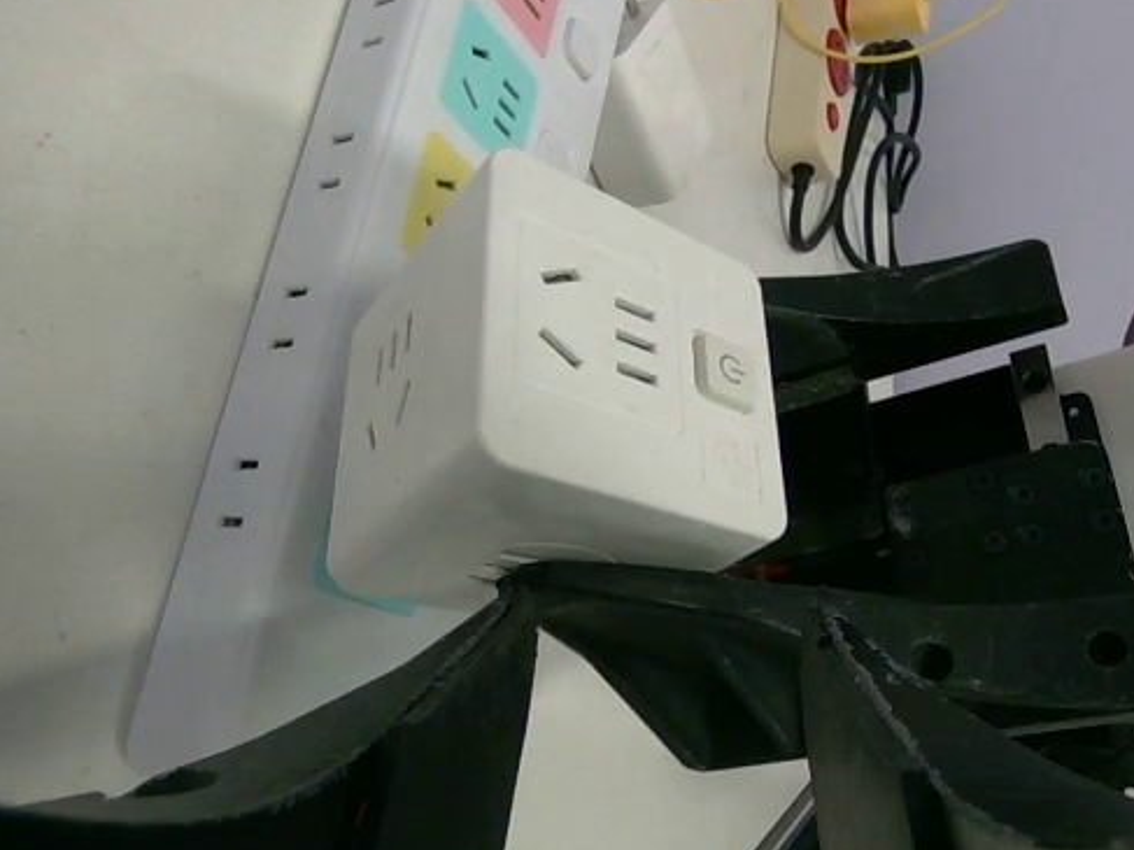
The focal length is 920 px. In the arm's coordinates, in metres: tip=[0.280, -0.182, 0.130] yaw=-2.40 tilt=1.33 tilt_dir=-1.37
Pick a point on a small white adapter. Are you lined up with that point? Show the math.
Small white adapter: at (557, 399)
Going straight down, the gripper lands at: (590, 618)
Gap right in the picture ~ -0.024 m
Gap up in the picture ~ 0.032 m
Picture right, in the arm's axes = (cos(yaw), sin(yaw)) = (cos(-2.40), sin(-2.40)) = (-0.737, -0.675)
Picture up, in the arm's axes = (-sin(yaw), cos(yaw)) = (0.675, -0.737)
Move = gap right * picture right + gap up * picture up = -0.024 * (-0.737, -0.675) + 0.032 * (0.675, -0.737) = (0.039, -0.007) m
New position = tip + move = (0.280, -0.182) + (0.039, -0.007) = (0.319, -0.189) m
Length of the move = sqrt(0.039**2 + (-0.007)**2) = 0.040 m
Lined up (within 0.02 m)? 0.040 >= 0.02, so no
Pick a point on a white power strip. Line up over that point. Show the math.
White power strip: at (476, 50)
Going straight down, the gripper lands at: (590, 618)
Gap right in the picture ~ 0.044 m (measured in the arm's xy plane; from this camera angle, the point appears left of the landing spot)
Gap up in the picture ~ 0.148 m
Picture right, in the arm's axes = (cos(yaw), sin(yaw)) = (cos(-2.40), sin(-2.40)) = (-0.737, -0.675)
Picture up, in the arm's axes = (-sin(yaw), cos(yaw)) = (0.675, -0.737)
Move = gap right * picture right + gap up * picture up = 0.044 * (-0.737, -0.675) + 0.148 * (0.675, -0.737) = (0.067, -0.139) m
New position = tip + move = (0.280, -0.182) + (0.067, -0.139) = (0.347, -0.321) m
Length of the move = sqrt(0.067**2 + (-0.139)**2) = 0.154 m
Lined up before moving (within 0.02 m)? 0.154 >= 0.02, so no
